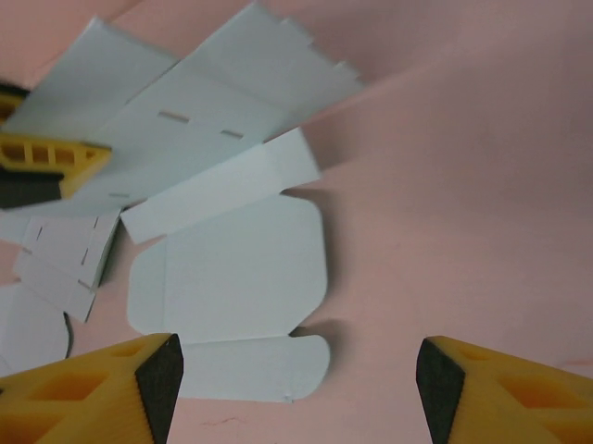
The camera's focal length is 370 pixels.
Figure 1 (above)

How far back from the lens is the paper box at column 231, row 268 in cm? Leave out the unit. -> 29.3
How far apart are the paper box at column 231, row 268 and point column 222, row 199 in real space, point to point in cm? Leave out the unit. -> 5.8
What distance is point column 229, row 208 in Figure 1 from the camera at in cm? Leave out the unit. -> 30.6
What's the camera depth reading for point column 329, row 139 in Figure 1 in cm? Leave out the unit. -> 26.7
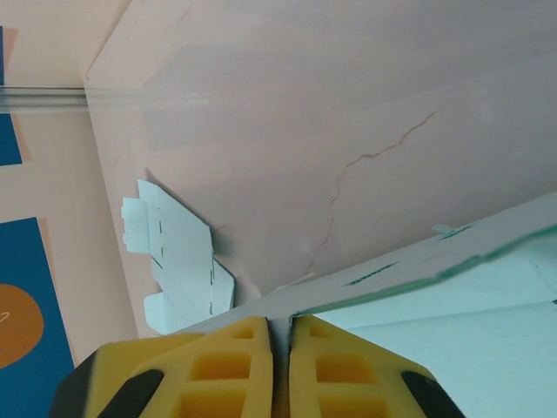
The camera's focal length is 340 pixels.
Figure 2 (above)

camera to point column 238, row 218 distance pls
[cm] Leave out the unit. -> 32.9
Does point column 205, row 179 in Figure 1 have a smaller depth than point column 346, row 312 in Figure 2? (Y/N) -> N
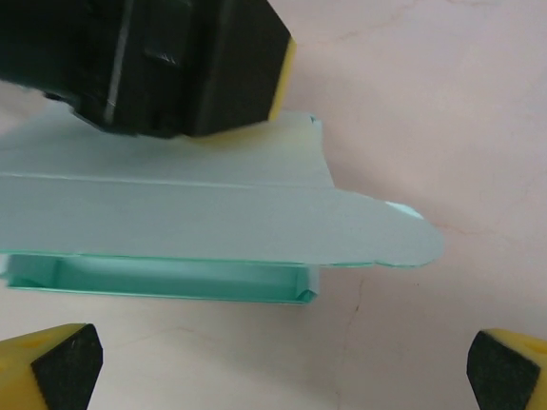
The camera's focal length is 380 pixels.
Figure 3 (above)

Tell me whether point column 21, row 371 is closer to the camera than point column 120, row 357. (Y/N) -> Y
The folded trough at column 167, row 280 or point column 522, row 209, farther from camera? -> point column 522, row 209
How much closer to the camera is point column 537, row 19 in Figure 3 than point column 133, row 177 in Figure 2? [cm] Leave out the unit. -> 23.8
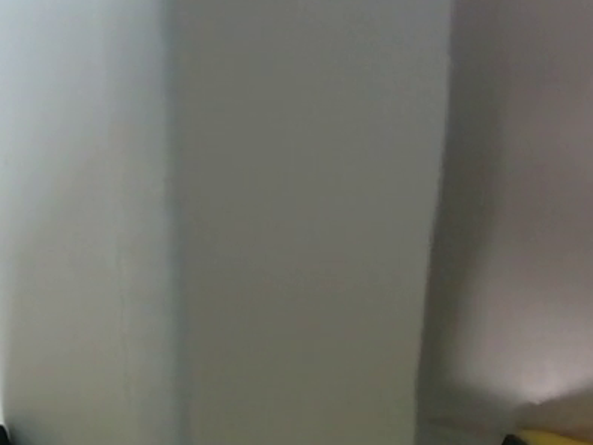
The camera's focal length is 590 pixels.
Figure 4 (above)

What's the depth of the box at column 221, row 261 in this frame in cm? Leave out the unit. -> 5.6
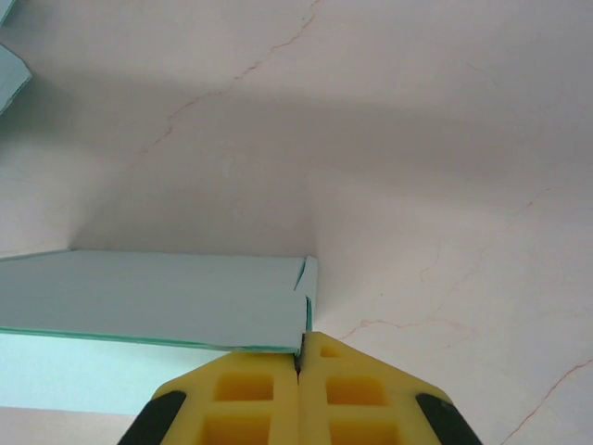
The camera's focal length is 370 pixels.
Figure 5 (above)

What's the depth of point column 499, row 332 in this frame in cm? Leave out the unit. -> 20.6
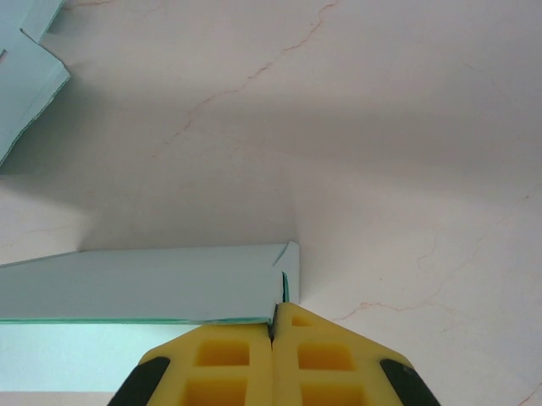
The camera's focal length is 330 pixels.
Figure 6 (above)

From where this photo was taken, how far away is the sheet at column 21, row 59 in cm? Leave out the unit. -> 23.9
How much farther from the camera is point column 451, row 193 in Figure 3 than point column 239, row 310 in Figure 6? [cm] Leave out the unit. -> 16.5
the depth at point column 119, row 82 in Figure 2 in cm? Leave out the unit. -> 51.2
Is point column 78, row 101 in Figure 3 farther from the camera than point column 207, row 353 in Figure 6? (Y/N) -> Y
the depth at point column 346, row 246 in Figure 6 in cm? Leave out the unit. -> 20.9
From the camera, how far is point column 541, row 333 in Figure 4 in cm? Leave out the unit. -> 8.8
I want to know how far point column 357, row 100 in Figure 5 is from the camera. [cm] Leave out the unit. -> 21.4
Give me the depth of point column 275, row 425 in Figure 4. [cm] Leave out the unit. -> 6.6
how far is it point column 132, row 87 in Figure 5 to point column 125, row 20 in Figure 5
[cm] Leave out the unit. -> 4.3
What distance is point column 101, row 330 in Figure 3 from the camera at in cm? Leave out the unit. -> 20.6
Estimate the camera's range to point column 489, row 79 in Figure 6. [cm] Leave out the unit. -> 20.2
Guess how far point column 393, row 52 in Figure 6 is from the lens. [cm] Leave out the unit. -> 21.0
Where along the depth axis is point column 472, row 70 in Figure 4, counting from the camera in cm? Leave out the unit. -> 8.6
